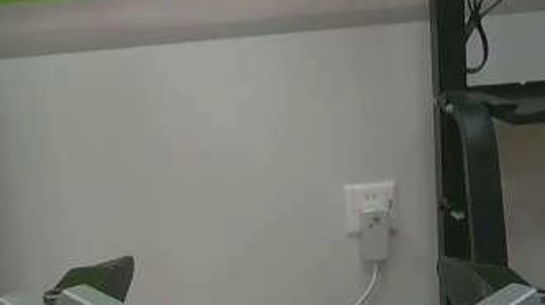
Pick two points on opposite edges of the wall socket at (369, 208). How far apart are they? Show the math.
True span ≈ 8.0 cm
Edges: (345, 208), (394, 208)
Span in pixels = 394 - 345 = 49 px
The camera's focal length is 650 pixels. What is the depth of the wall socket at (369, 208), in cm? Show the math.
Distance = focal length · true span / span in pixels = 650 · 8.0 / 49 = 106.1 cm
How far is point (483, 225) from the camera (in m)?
0.806
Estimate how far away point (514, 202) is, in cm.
107.5
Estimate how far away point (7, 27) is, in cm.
100.1
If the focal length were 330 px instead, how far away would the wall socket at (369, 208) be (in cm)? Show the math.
Distance = focal length · true span / span in pixels = 330 · 8.0 / 49 = 53.9 cm
